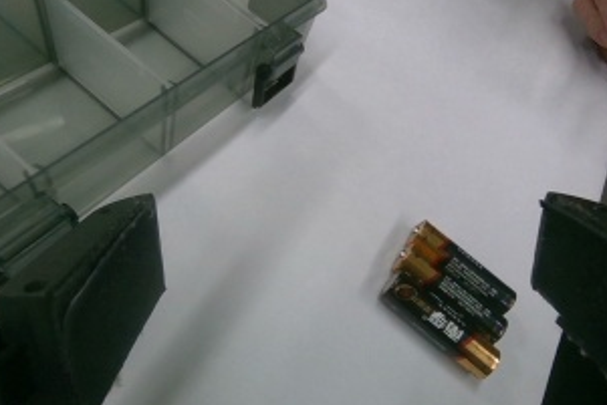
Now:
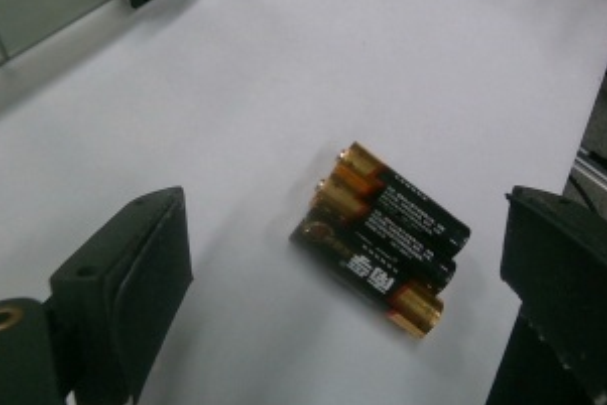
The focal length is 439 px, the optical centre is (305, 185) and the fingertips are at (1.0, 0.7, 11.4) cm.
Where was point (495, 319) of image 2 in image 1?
[536, 367]
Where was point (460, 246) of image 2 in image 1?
[509, 306]
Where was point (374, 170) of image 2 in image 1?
[442, 244]
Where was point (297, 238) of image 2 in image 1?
[388, 297]
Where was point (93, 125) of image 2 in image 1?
[230, 202]
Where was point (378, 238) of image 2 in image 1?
[448, 298]
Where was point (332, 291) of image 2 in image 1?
[413, 339]
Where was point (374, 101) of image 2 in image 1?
[434, 185]
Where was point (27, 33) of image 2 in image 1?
[185, 132]
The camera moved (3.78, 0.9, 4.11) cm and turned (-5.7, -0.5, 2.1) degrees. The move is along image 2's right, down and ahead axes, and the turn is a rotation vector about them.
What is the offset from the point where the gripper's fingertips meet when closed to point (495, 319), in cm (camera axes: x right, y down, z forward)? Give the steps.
Same point in image 1: (536, 367)
Lens distortion: small
Without the rotation = (536, 367) rotated by (5.7, 0.5, -2.1) degrees = (538, 310)
Shift in x = 538 - 495 = 43 px
Pixels from centre = 538 - 305 = 233 px
Depth = (focal length * move right - pixels from centre * move ahead) / shift = (439 * 3.78 - 233 * 4.11) / 43 = (1659.42 - 957.63) / 43 = 701.79 / 43 = 16.3 cm
Right of the camera = (x - centre x) * depth / focal length = (495 - 305) * 16.3 / 439 = 7.1 cm
Down from the camera = (y - centre y) * depth / focal length = (319 - 185) * 16.3 / 439 = 5.0 cm
From the fingertips = (right, down, depth) - fingertips = (7.1, 5.0, 16.3) - (1.0, 0.7, 11.4) = (6.1, 4.3, 4.9) cm
Would the fingertips close on that exact spot? no
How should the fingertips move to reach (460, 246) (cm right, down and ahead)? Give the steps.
Same point in image 1: (509, 306)
Lens distortion: small
Without the rotation = (509, 306) rotated by (5.7, 0.5, -2.1) degrees = (513, 253)
Shift in x = 513 - 460 = 53 px
Pixels from centre = 513 - 305 = 208 px
Depth = (focal length * move right - pixels from centre * move ahead) / shift = (439 * 3.78 - 208 * 4.11) / 53 = (1659.42 - 854.88) / 53 = 804.54 / 53 = 15.2 cm
Right of the camera = (x - centre x) * depth / focal length = (460 - 305) * 15.2 / 439 = 5.4 cm
Down from the camera = (y - centre y) * depth / focal length = (246 - 185) * 15.2 / 439 = 2.1 cm
From the fingertips = (right, down, depth) - fingertips = (5.4, 2.1, 15.2) - (1.0, 0.7, 11.4) = (4.4, 1.4, 3.8) cm
Would the fingertips close on that exact spot? no
